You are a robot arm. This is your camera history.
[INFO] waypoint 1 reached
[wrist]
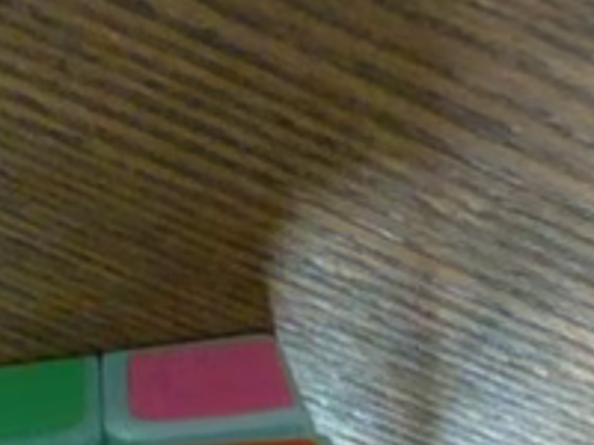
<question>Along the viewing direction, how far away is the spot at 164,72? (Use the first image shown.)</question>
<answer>about 9 cm</answer>
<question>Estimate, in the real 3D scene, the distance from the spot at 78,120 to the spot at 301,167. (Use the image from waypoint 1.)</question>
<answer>about 2 cm</answer>
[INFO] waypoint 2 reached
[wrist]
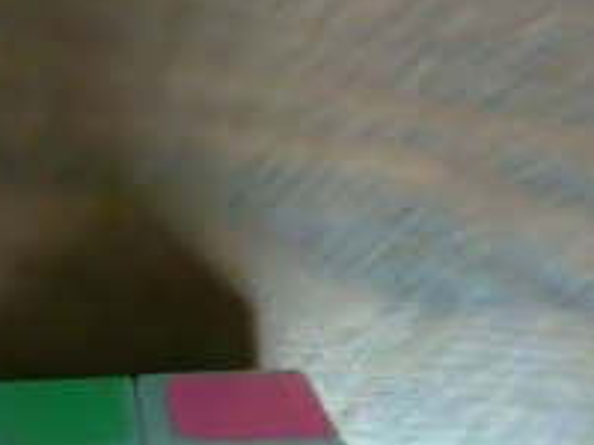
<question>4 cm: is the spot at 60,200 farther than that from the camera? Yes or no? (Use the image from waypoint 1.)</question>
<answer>yes</answer>
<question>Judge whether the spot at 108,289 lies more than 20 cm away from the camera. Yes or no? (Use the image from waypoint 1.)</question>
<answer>no</answer>
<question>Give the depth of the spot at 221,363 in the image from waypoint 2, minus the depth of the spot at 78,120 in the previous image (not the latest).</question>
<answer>2 cm</answer>
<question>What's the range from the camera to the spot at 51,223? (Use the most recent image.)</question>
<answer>about 11 cm</answer>
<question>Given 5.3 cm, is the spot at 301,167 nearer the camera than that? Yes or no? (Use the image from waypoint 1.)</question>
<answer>no</answer>
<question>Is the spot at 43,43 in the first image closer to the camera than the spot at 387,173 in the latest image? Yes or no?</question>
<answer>yes</answer>
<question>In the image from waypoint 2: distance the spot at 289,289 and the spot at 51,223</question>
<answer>about 3 cm</answer>
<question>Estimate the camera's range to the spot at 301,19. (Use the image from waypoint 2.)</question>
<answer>about 11 cm</answer>
